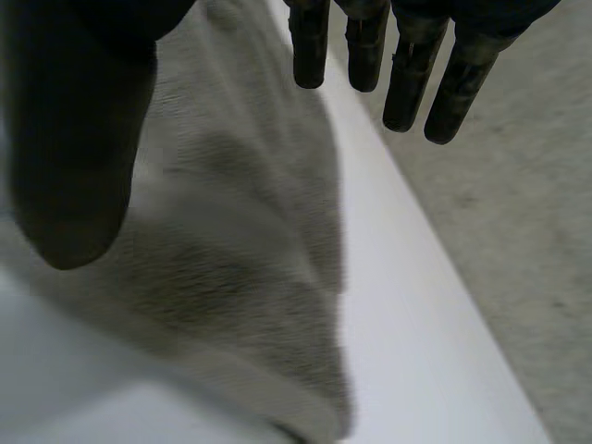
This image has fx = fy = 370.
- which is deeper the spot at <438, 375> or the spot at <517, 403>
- the spot at <517, 403>
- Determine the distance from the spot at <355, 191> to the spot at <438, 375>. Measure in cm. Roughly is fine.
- 23 centimetres
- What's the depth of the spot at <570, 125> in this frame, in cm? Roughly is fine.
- 52 centimetres
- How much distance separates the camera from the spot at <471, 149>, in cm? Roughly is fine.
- 60 centimetres
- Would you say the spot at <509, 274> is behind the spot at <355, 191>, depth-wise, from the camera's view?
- yep
